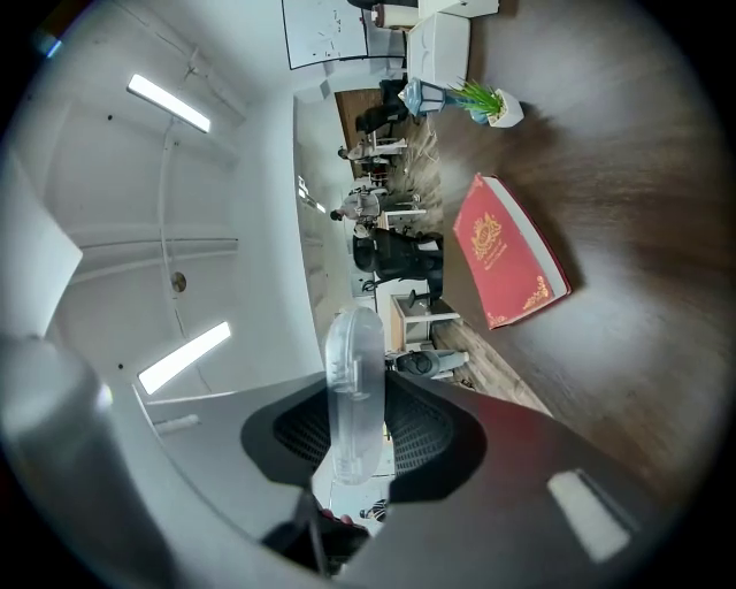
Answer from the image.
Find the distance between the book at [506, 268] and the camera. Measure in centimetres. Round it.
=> Estimated at 25 centimetres.
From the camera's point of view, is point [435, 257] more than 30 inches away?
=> Yep
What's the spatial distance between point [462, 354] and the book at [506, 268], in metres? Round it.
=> They're about 1.88 metres apart.
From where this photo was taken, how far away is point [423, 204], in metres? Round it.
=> It's about 2.73 metres away.
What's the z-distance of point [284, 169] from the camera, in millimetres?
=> Somewhere near 2386 millimetres.
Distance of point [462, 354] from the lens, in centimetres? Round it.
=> I'd estimate 175 centimetres.
